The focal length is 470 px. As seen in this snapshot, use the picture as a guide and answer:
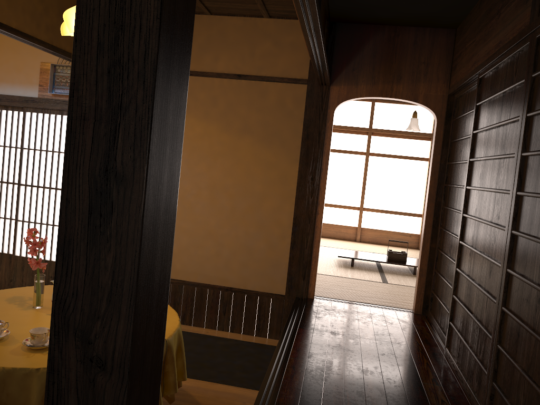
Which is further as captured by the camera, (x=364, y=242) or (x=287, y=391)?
(x=364, y=242)

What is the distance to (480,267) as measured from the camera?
2.80m

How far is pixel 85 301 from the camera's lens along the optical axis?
21.6 inches

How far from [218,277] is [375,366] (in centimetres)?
198

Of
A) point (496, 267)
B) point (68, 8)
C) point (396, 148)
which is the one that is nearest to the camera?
point (496, 267)

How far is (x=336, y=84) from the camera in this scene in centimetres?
433

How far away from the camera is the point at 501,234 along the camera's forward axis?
249 cm

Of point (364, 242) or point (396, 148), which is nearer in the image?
point (364, 242)

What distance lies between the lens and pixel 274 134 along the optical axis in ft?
14.5

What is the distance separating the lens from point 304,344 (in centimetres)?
326

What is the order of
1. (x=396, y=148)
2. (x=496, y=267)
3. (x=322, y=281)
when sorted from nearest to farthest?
(x=496, y=267)
(x=322, y=281)
(x=396, y=148)

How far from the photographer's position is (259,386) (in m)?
3.49

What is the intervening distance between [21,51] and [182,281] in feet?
9.46

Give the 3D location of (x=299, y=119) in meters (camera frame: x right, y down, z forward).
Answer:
(0.27, -0.65, 4.39)

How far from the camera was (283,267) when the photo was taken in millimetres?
4458

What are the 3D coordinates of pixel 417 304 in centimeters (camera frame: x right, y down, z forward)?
(135, 106, 427)

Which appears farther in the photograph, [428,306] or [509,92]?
[428,306]

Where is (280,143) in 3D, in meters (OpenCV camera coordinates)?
(0.10, -0.43, 4.42)

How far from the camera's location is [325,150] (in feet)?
14.3

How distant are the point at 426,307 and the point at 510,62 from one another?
241cm

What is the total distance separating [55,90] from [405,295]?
419 centimetres

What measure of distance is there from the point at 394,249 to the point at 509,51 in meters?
5.79

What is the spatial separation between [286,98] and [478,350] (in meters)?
2.69
